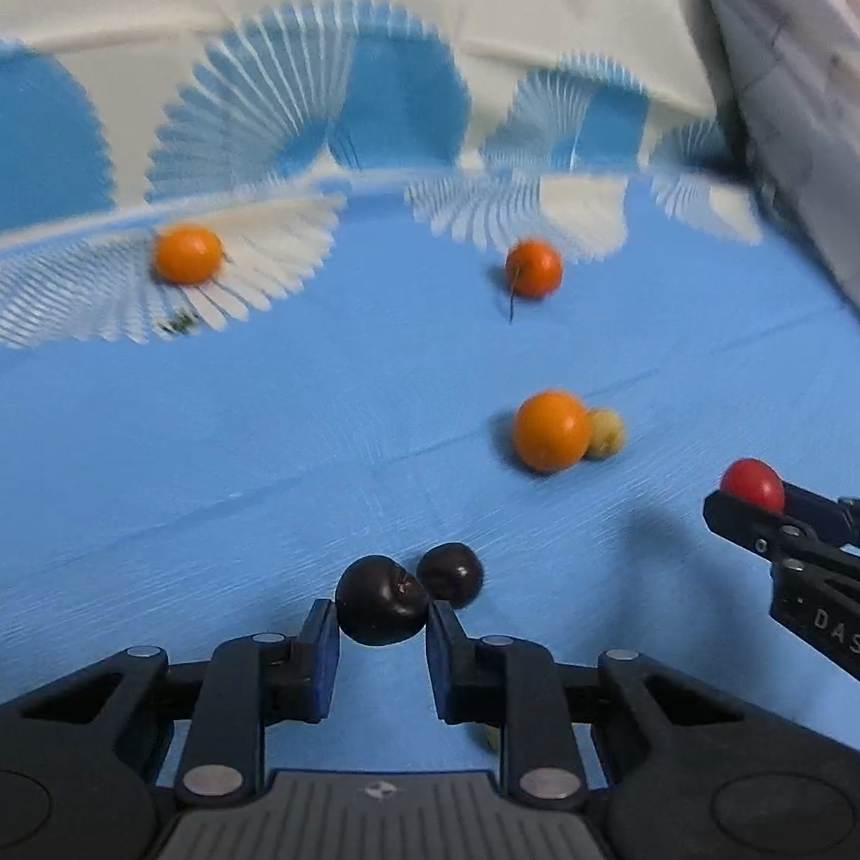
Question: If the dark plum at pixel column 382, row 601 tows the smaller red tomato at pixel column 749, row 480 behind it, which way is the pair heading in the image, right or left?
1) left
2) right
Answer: 1

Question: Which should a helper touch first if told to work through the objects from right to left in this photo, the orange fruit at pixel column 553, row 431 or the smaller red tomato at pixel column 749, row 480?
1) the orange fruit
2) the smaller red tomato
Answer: 2

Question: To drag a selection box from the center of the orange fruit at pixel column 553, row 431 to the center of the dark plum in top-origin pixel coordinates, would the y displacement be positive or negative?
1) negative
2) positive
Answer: 2

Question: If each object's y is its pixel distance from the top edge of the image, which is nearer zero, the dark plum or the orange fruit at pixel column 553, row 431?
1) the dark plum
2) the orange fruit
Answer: 2

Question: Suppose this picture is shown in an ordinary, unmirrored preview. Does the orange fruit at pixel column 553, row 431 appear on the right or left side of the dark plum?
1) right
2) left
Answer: 1

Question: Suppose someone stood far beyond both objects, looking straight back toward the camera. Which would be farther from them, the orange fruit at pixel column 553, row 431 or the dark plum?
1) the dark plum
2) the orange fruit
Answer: 1

